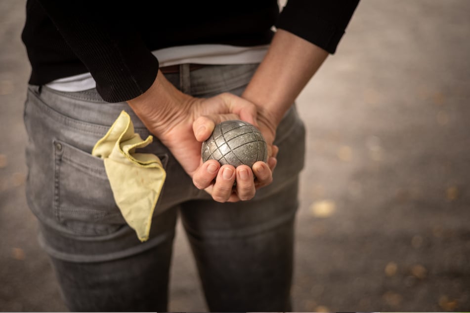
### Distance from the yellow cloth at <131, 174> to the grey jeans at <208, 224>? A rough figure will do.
Approximately 17 cm

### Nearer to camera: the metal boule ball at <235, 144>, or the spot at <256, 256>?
The metal boule ball at <235, 144>

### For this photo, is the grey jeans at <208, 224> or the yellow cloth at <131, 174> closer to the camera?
The yellow cloth

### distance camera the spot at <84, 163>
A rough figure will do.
Approximately 79 cm

